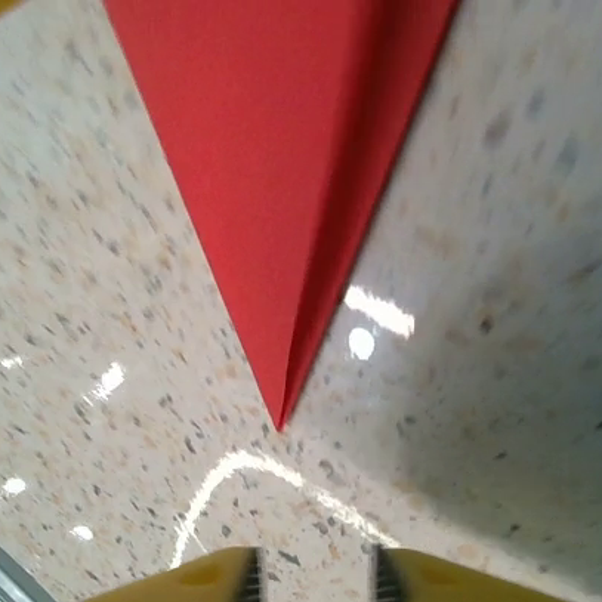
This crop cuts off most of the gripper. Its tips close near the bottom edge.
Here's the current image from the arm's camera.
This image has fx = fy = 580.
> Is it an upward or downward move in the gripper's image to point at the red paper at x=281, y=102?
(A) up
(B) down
A
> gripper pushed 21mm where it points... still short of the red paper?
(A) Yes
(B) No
A
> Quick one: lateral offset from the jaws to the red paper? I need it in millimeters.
left 6mm
